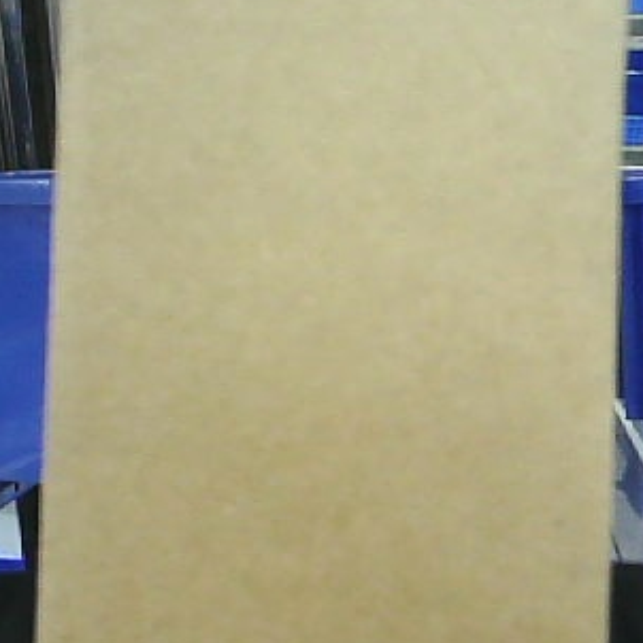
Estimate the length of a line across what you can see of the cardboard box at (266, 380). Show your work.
Actual size ≈ 4.6 cm
Edge pixels: (52, 373), (613, 392)
Size in the image = sqrt((613 - 52)^2 + (392 - 373)^2) = 561 px
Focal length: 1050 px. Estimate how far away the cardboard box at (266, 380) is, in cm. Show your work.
Depth = focal length * actual size / size in the image = 1050 * 4.6 / 561 = 8.6 cm
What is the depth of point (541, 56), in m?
0.084
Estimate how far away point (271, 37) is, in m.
0.084
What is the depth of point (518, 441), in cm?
8.5
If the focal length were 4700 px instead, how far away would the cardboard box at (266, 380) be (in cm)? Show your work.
Depth = focal length * actual size / size in the image = 4700 * 4.6 / 561 = 38.5 cm
